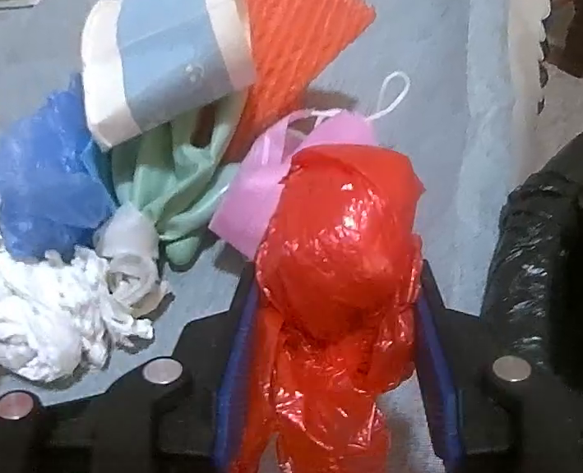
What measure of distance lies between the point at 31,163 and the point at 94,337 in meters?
0.075

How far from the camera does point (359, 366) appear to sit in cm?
10.7

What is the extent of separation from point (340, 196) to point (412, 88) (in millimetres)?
221

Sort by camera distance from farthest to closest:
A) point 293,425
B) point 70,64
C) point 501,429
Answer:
1. point 70,64
2. point 293,425
3. point 501,429

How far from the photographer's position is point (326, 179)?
111 millimetres

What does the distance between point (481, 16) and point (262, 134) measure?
194 mm

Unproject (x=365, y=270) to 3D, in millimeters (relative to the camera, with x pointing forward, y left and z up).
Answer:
(100, -15, -7)

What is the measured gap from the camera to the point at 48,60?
17.06 inches

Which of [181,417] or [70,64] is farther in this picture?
[70,64]

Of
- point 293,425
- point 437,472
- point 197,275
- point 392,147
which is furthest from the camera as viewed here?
point 392,147

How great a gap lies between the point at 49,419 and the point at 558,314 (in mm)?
158

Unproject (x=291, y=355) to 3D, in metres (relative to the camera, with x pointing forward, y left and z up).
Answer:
(0.108, 0.000, -0.026)

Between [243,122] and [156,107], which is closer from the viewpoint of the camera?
[156,107]

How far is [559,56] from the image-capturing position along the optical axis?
1214 mm

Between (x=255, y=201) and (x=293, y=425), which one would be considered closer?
(x=293, y=425)

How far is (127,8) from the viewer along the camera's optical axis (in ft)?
0.662

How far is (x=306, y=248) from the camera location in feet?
0.336

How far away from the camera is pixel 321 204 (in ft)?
0.350

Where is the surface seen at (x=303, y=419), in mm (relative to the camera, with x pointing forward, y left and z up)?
(103, -2, -39)

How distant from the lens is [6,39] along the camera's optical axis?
508 millimetres

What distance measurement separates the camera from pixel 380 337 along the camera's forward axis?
4.14 inches

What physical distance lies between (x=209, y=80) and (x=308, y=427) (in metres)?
0.145

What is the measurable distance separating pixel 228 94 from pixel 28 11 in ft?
1.747
